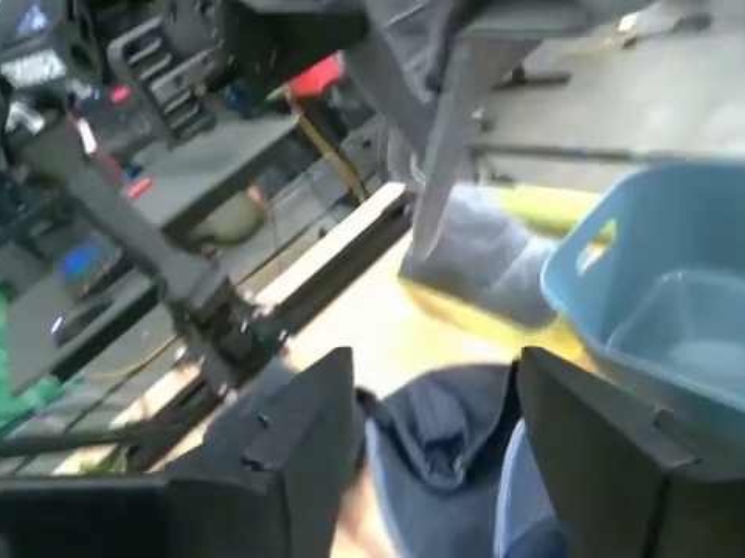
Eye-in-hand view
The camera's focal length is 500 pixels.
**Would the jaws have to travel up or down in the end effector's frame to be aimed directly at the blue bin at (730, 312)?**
It's down in the gripper's frame.

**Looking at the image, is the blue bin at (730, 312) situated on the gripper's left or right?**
Confirmed: right.

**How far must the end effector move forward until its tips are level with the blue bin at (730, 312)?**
Roughly 11.9 in.

